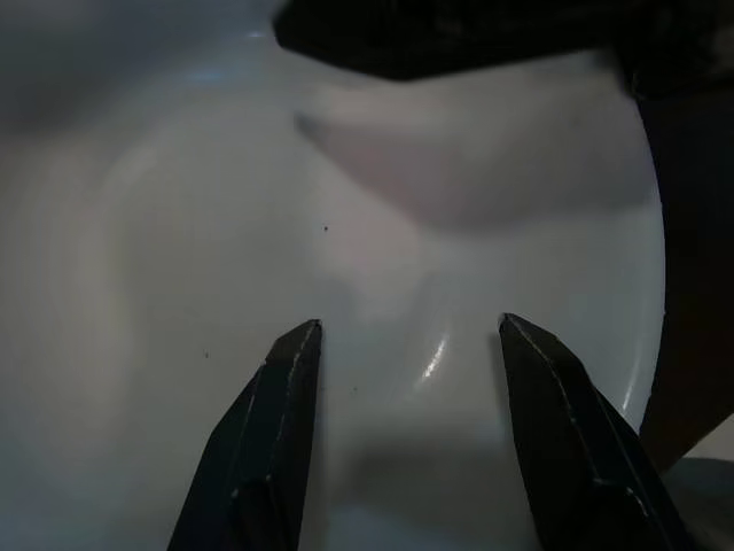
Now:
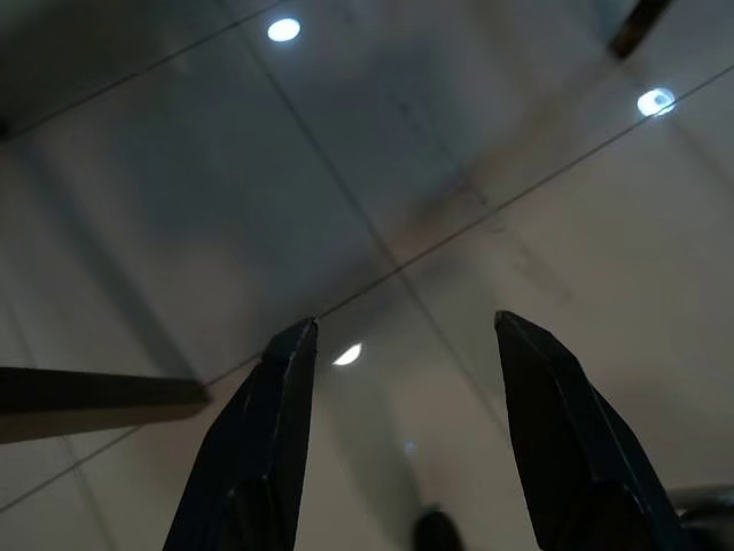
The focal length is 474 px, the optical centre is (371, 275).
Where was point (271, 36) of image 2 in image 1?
hidden
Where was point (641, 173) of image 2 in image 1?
out of view
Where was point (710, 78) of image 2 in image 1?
out of view
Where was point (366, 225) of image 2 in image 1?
hidden
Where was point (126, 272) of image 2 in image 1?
hidden
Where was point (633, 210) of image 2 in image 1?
out of view
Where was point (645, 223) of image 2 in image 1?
out of view
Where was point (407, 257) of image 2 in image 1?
hidden
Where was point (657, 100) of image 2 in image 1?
out of view
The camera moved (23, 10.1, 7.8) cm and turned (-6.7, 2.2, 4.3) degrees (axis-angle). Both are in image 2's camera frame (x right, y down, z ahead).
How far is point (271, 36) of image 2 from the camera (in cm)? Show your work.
Match in image 1: hidden, so can't triangulate
Depth ≈ 85.0 cm
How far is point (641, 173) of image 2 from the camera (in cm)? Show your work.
Match in image 1: out of view, so can't triangulate
Depth ≈ 78.9 cm
